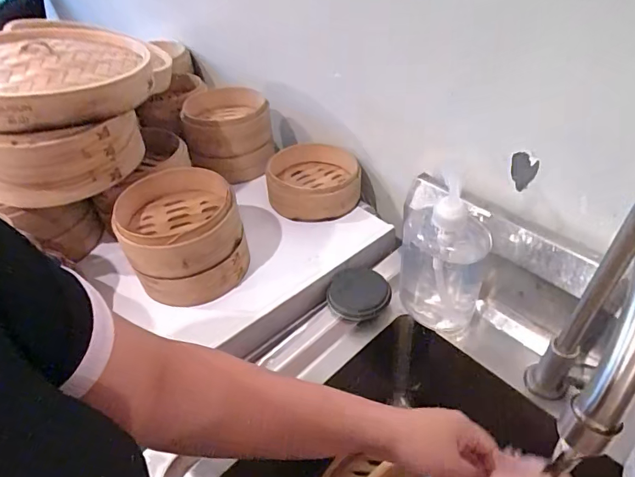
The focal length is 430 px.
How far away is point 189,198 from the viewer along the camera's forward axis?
1.894 ft

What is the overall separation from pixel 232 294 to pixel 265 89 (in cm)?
43.8

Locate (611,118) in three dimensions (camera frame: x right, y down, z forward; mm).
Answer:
(277, -113, 407)

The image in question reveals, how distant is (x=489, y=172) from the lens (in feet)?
1.772

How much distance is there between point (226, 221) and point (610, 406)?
416 millimetres

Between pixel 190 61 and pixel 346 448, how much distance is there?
2.818 ft

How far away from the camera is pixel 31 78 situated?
468mm

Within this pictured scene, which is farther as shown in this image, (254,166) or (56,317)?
(254,166)

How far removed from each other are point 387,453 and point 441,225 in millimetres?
221

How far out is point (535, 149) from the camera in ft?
1.523

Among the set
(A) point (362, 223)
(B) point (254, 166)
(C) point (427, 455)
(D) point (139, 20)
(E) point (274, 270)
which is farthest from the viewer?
(D) point (139, 20)

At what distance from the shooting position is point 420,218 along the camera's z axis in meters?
0.495

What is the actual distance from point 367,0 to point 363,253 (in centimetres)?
31.7

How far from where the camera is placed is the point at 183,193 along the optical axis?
58.1cm

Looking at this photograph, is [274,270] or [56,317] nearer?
[56,317]

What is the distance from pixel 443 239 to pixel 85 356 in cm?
34.7

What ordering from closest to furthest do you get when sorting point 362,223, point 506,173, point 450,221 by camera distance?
point 450,221, point 506,173, point 362,223

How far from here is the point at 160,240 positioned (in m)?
0.476

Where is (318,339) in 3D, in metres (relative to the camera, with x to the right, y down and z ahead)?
(0.001, 0.127, 0.544)

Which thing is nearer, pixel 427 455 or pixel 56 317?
pixel 56 317

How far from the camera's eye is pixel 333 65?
599mm

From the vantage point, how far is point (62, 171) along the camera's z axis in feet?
1.636

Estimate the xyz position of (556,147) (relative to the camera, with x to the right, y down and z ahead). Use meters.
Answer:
(0.250, -0.096, 0.452)
